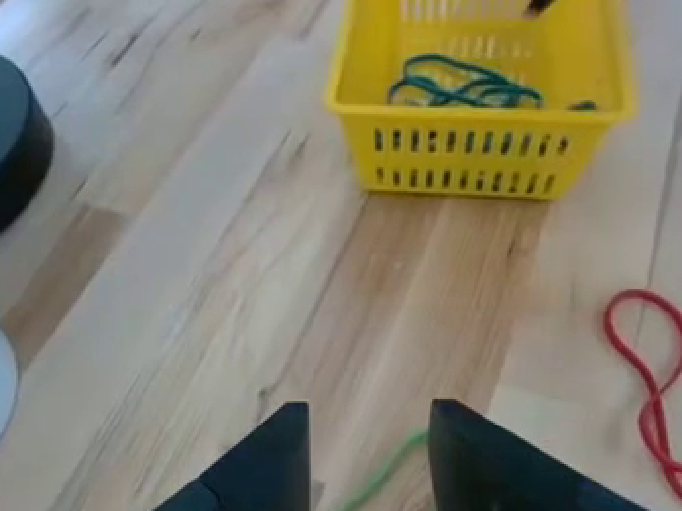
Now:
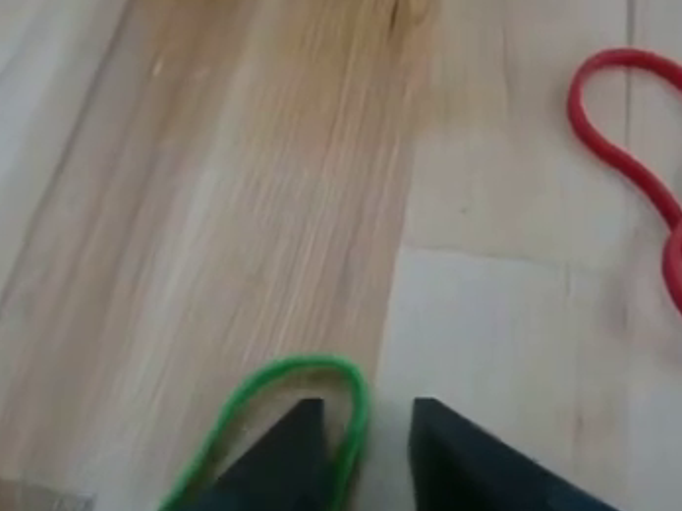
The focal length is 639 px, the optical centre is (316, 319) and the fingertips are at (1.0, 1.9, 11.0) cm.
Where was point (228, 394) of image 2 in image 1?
[397, 444]
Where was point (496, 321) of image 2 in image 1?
[544, 431]
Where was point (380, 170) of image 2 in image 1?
[492, 336]
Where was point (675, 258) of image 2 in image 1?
[649, 412]
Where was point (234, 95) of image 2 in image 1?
[415, 279]
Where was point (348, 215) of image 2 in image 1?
[472, 359]
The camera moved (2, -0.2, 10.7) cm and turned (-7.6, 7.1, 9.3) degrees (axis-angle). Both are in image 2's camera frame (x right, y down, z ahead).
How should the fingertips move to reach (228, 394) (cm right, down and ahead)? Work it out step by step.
Same point in image 1: (397, 444)
Lens distortion: small
Corrected for the turn = (397, 444) rotated by (7.6, -7.1, -9.3) degrees = (329, 349)
Disparity in x = 329 - 228 = 101 px
Pixels from centre = 329 - 316 = 13 px
Depth = (focal length * move right - pixels from centre * move ahead) / disparity = (639 * 2 - 13 * 10.7) / 101 = (1278 - 139.1) / 101 = 1138.9 / 101 = 11.3 cm
Right of the camera = (x - centre x) * depth / focal length = (228 - 316) * 11.3 / 639 = -1.6 cm
Down from the camera = (y - centre y) * depth / focal length = (394 - 319) * 11.3 / 639 = 1.3 cm
Offset = (right, down, depth) - fingertips = (-1.6, 1.3, 11.3) - (1.0, 1.9, 11.0) = (-2.6, -0.6, 0.3) cm
Would closing now pinch that exact spot? maybe
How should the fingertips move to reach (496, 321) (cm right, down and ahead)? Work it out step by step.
Same point in image 1: (544, 431)
Lens distortion: small, but the parallax is too slight for a reliable depth
Depth by eye: about 11.0 cm
Right of the camera = (x - centre x) * depth / focal length = (496 - 316) * 11.0 / 639 = 3.1 cm
Down from the camera = (y - centre y) * depth / focal length = (321 - 319) * 11.0 / 639 = 0.0 cm
Offset = (right, down, depth) - fingertips = (3.1, 0.0, 11.0) - (1.0, 1.9, 11.0) = (2.1, -1.9, 0.0) cm
Would closing now pinch that exact spot? maybe
